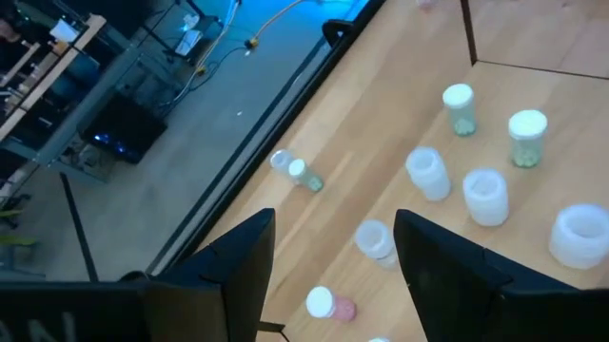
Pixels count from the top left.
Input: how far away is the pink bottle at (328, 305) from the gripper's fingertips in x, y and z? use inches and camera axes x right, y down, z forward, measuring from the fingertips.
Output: [0.4, 3.9, 6.4]
